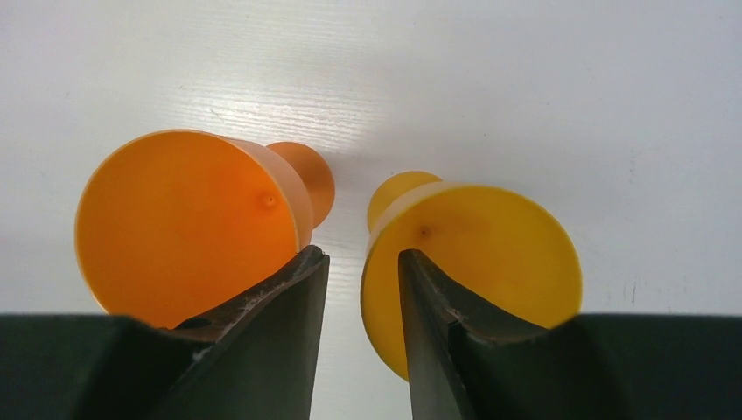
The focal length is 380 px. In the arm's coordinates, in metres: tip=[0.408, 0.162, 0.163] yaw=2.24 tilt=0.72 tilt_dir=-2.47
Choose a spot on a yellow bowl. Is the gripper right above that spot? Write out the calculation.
Yellow bowl: pixel (493, 240)
Where the gripper would land: (365, 201)
Offset right in the image ~ 0.061 m
Offset up in the image ~ -0.001 m
Image right, in the arm's axes = (cos(yaw), sin(yaw)) = (cos(2.24), sin(2.24)) = (-0.620, 0.784)
Image up, in the arm's axes = (-sin(yaw), cos(yaw)) = (-0.784, -0.620)
Move = offset right * image right + offset up * image up = 0.061 * (-0.620, 0.784) + (-0.001) * (-0.784, -0.620) = (-0.037, 0.048) m
Goal = tip + move = (0.408, 0.162) + (-0.037, 0.048) = (0.371, 0.210) m
Length of the move = sqrt((-0.037)**2 + 0.048**2) = 0.061 m
Lined up (within 0.02 m)? 0.061 >= 0.02, so no
